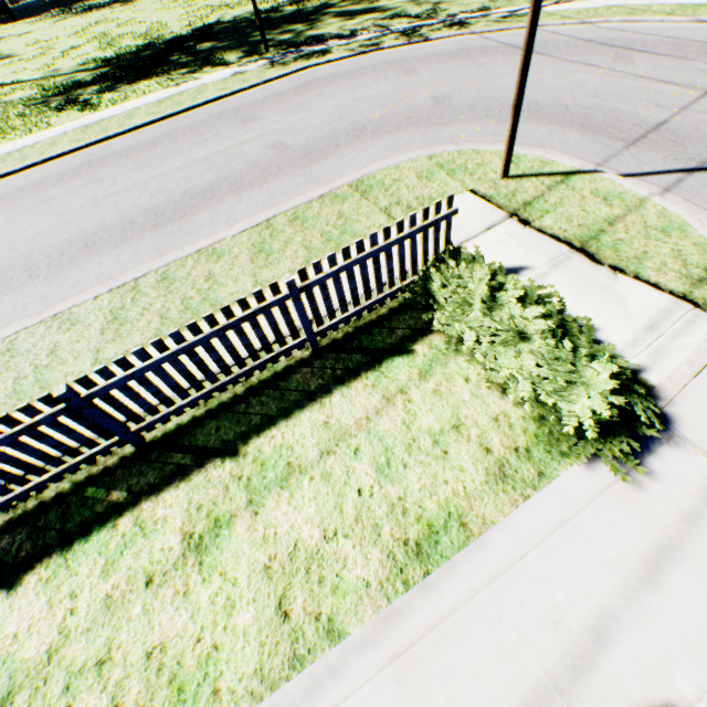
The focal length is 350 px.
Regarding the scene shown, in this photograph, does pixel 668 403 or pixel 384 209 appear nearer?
pixel 668 403

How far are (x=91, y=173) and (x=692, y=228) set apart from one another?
1396 centimetres

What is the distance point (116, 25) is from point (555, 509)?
145 feet

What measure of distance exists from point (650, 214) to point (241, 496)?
7.08 m

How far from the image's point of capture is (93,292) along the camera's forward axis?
263 inches

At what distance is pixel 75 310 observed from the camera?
6203 mm

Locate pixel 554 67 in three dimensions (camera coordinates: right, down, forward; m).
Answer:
(5.55, -7.90, 9.78)

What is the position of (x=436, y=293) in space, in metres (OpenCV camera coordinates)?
(1.10, -0.79, 4.64)

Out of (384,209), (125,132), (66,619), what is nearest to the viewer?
(66,619)

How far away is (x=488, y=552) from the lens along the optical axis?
321 centimetres

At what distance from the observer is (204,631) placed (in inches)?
125

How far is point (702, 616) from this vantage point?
2.75 metres

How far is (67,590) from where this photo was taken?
11.7ft

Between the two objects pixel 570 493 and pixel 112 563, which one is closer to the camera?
pixel 570 493

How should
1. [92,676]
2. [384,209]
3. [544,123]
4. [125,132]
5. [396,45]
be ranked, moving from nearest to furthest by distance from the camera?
[92,676] → [384,209] → [544,123] → [125,132] → [396,45]

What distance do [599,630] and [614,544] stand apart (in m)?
0.70

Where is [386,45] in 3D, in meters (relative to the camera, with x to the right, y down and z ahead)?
(1.23, -11.57, 13.30)

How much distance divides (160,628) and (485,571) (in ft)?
9.85

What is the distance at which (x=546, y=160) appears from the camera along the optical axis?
269 inches

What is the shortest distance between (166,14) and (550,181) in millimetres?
38008

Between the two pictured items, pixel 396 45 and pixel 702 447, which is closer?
pixel 702 447

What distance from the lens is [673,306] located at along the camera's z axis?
4.39 meters

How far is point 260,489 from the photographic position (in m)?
3.89
